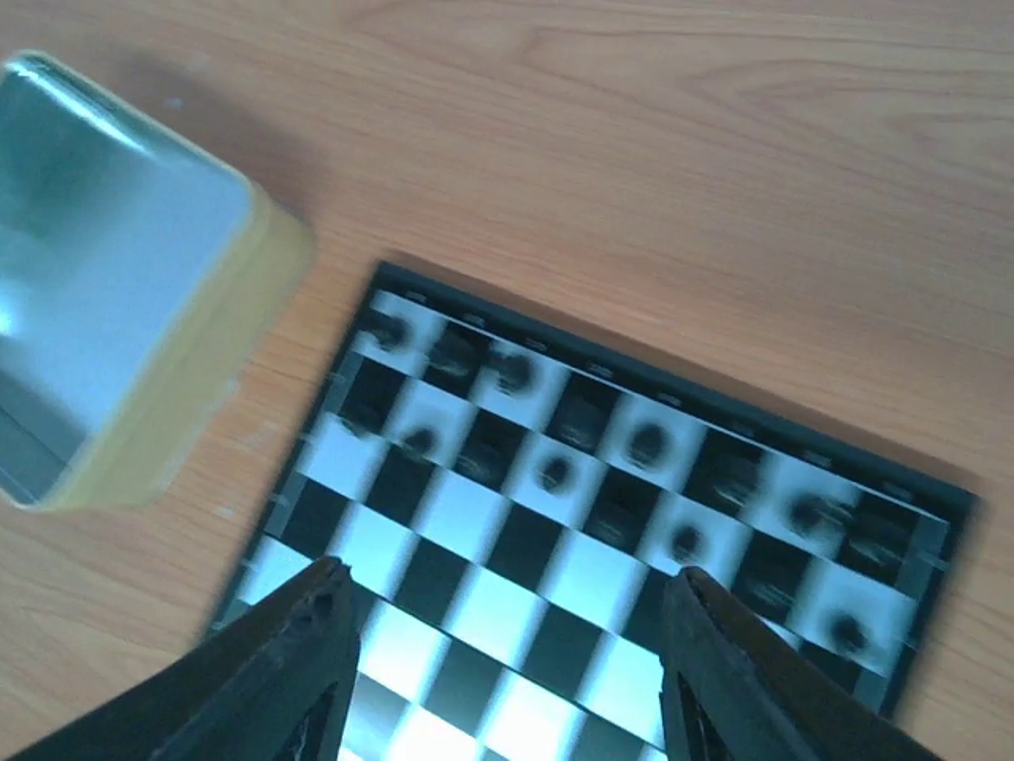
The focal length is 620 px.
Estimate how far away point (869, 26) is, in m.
0.29
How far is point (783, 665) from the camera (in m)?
0.06
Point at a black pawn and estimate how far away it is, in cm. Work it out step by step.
Pixel: (645, 447)
Opposite edges: (635, 464), (659, 427)
Span in pixels = sqrt((659 - 635)**2 + (464 - 427)**2) = 44 px
True span ~ 1.9 cm
Depth = focal length * true span / span in pixels = 620 * 1.9 / 44 = 26.8 cm
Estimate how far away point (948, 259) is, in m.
0.27
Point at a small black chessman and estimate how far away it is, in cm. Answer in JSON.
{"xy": [512, 479], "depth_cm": 27.3}
